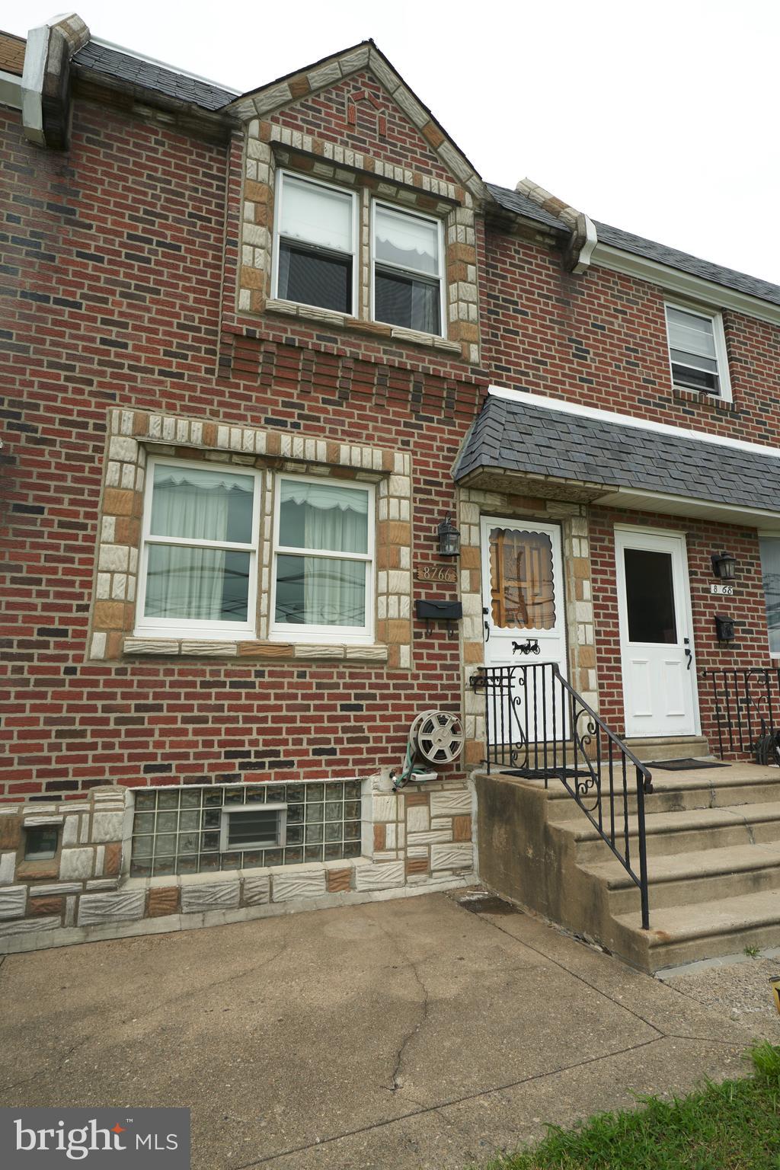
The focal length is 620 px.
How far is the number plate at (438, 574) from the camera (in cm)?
529.2
